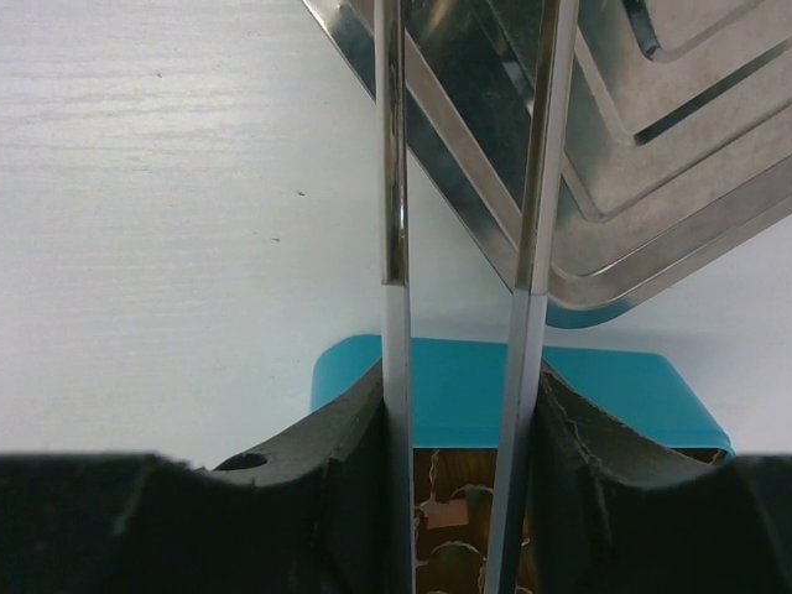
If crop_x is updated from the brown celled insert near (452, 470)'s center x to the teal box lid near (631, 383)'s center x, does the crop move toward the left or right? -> right
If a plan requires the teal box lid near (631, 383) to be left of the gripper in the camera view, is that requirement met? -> no
